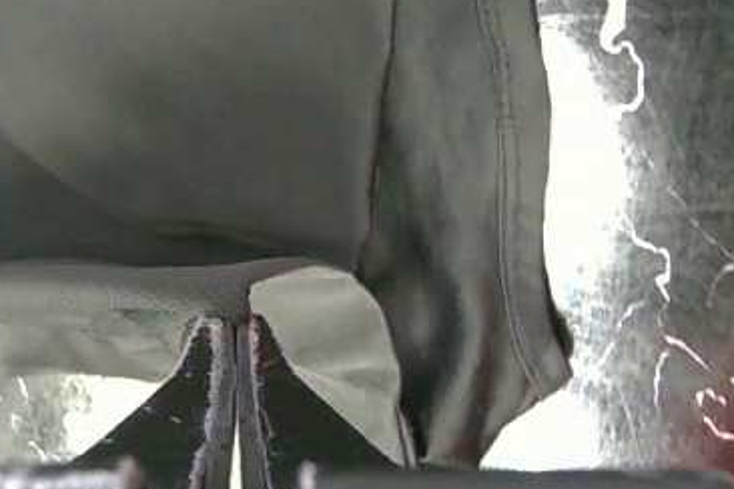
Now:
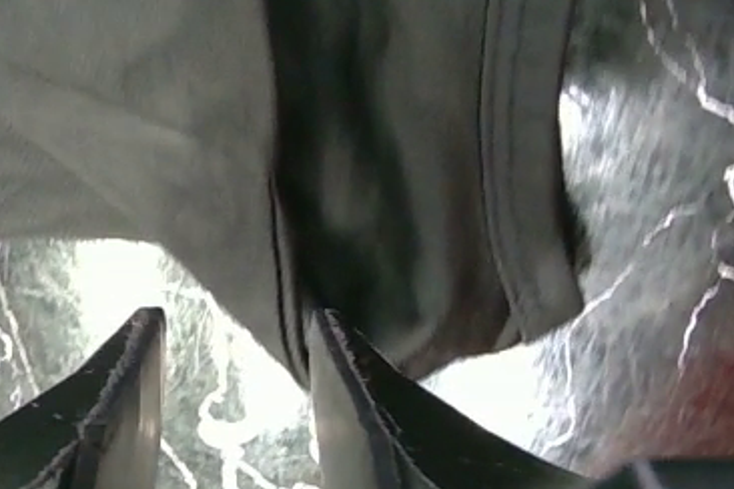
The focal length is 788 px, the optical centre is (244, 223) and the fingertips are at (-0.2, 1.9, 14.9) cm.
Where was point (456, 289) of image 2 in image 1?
[490, 368]
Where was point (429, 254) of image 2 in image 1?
[472, 349]
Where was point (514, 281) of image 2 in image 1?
[529, 364]
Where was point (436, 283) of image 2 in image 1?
[476, 365]
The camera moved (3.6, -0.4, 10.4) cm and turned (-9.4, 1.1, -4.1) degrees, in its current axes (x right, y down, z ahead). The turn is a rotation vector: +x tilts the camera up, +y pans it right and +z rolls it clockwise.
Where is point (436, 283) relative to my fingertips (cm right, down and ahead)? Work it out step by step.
In image 1: (476, 365)
Lens distortion: too large to triangulate
Depth: about 16.4 cm
Right of the camera = (x - centre x) * depth / focal length = (436 - 244) * 16.4 / 788 = 4.0 cm
Down from the camera = (y - centre y) * depth / focal length = (283 - 223) * 16.4 / 788 = 1.2 cm
From the fingertips = (right, down, depth) - fingertips = (4.0, 1.2, 16.4) - (-0.2, 1.9, 14.9) = (4.2, -0.7, 1.5) cm
Between the fingers? maybe
